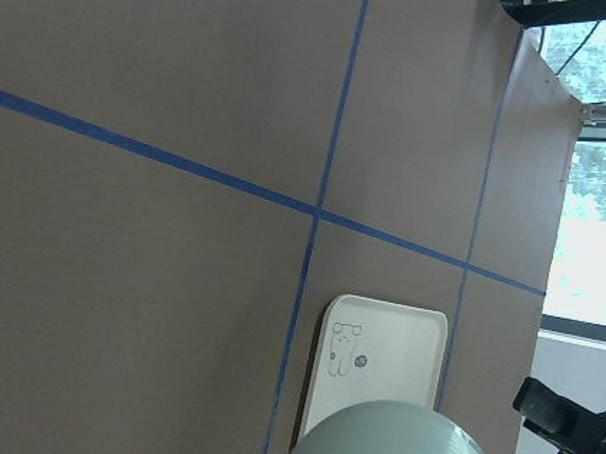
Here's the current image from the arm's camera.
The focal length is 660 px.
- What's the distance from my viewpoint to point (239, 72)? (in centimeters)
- 61.3 centimeters
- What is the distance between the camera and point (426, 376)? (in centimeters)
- 96.9 centimeters
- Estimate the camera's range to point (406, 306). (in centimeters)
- 87.1 centimeters
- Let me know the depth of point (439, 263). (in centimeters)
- 95.9 centimeters
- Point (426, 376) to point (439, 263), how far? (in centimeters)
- 16.9 centimeters
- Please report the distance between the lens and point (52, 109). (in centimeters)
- 48.2 centimeters
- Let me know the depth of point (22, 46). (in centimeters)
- 46.0 centimeters
